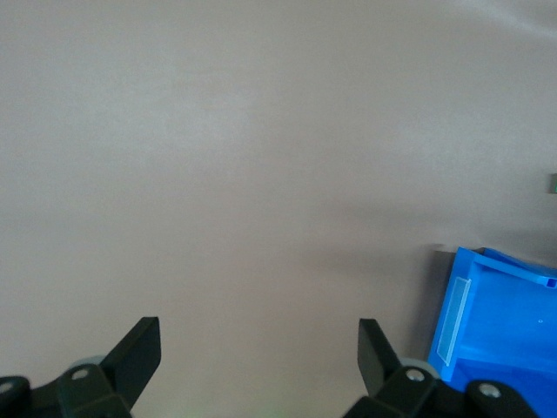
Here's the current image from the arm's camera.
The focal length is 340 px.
(1) At what distance from the camera does the empty blue bin appear, in centimeters? Number only.
Solution: 59
